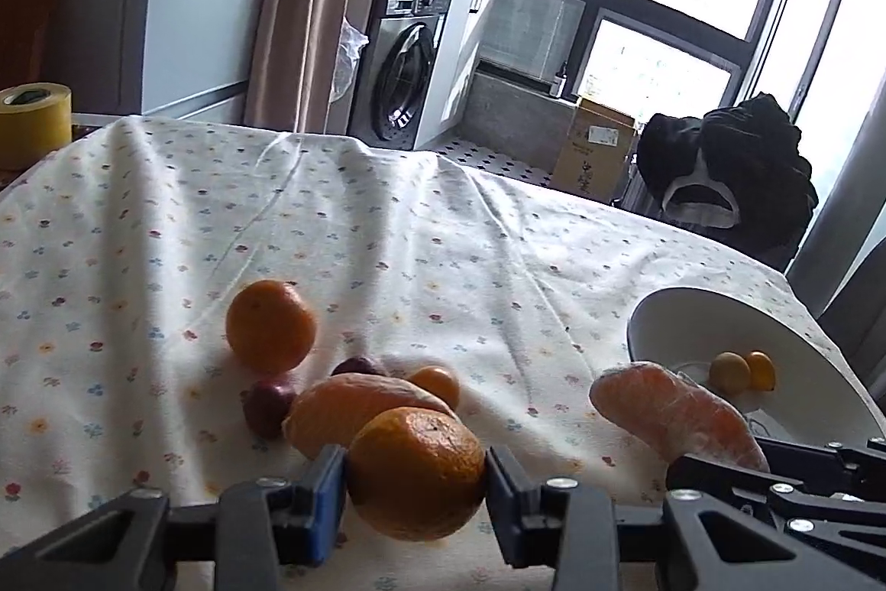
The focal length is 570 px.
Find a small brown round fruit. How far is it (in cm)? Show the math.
Location: (270, 401)
Endpoints: (255, 434), (276, 379)
Apparent span = sqrt((276 - 255)^2 + (434 - 379)^2) = 59 px
True span ≈ 2.4 cm
Distance = focal length * true span / apparent span = 570 * 2.4 / 59 = 23.2 cm
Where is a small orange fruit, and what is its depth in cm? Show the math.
Location: (270, 321)
Endpoints: (240, 291), (298, 364)
Apparent span = sqrt((298 - 240)^2 + (364 - 291)^2) = 93 px
True span ≈ 4.2 cm
Distance = focal length * true span / apparent span = 570 * 4.2 / 93 = 25.7 cm
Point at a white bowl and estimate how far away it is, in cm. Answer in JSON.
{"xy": [677, 328], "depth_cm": 33.4}
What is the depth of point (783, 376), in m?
0.34
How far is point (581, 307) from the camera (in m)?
0.37
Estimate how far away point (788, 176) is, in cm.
102.1
